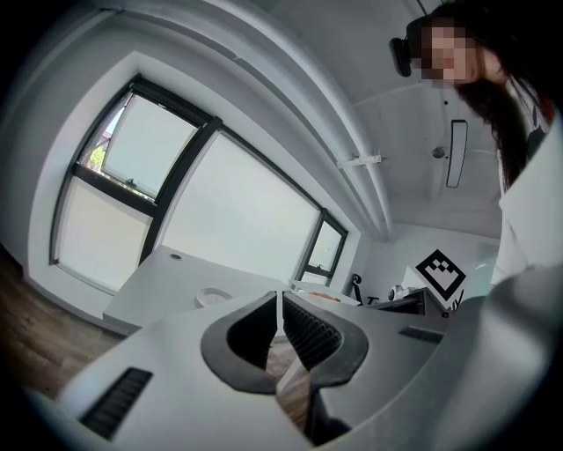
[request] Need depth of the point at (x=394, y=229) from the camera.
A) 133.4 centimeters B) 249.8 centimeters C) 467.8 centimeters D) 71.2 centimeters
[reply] B)
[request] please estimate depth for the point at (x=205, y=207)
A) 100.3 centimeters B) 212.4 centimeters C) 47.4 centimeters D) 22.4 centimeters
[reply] A)
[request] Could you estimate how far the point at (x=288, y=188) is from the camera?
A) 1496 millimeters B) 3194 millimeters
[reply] A)
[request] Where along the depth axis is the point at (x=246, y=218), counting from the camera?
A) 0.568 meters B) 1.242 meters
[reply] B)
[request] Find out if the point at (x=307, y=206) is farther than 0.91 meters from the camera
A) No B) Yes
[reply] B)
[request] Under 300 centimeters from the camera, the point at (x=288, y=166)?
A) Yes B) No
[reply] A)
